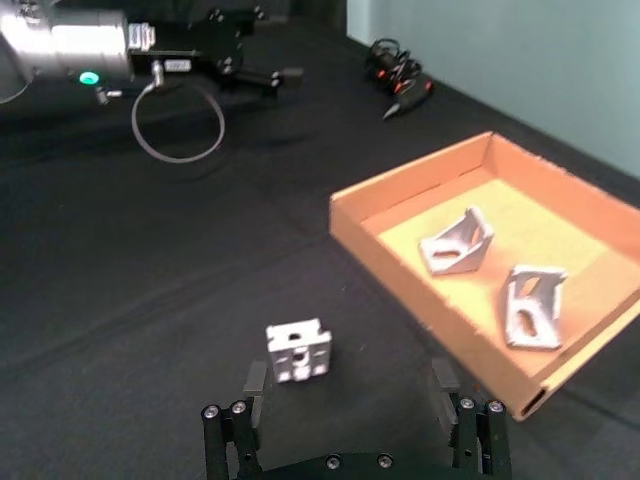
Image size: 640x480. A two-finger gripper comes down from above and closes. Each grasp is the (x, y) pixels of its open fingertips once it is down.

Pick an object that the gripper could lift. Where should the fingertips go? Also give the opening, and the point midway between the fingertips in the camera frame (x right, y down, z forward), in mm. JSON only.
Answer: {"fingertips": [[450, 217], [469, 278]], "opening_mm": 68, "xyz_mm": [112, 4, 316]}

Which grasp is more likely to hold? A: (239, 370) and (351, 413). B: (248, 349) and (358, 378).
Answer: B

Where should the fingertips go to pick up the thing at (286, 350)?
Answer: [[239, 382], [359, 357]]

